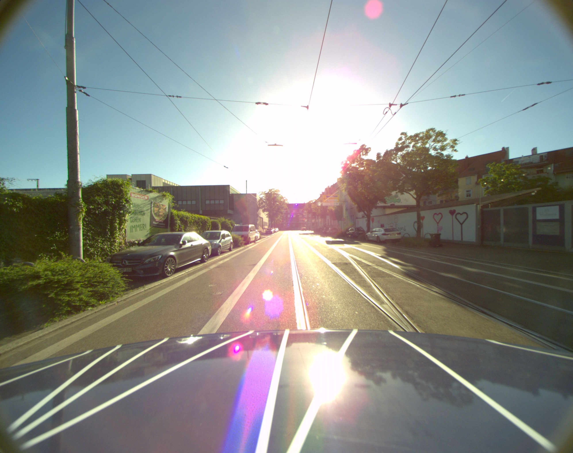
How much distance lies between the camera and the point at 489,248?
40.1ft

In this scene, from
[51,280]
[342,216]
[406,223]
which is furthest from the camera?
[342,216]

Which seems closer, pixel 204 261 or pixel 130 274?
pixel 130 274

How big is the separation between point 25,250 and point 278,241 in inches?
731

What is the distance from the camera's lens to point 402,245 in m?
15.7

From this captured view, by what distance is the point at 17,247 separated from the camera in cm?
565

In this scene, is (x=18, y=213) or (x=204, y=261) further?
(x=204, y=261)

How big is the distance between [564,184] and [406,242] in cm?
5556

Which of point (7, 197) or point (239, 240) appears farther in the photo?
point (239, 240)

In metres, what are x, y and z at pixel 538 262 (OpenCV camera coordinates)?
(10.13, 1.37, 8.13)

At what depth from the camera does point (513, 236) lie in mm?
11137

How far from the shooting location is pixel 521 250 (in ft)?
35.9

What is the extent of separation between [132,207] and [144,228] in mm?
1323

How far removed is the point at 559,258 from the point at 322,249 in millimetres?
10804

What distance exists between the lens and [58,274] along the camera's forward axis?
424 centimetres

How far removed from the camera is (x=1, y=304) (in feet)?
11.0

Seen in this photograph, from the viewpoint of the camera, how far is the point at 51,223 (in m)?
6.46

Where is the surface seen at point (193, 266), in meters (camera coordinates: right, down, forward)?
(-4.27, 1.71, 9.13)

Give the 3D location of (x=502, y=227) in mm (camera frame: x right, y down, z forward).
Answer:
(12476, -75, 11701)

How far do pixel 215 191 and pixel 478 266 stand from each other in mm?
56457

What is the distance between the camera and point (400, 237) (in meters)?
18.1

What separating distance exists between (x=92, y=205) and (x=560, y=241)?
19967 mm

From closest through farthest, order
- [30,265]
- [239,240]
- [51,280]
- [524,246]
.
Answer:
[51,280]
[30,265]
[524,246]
[239,240]
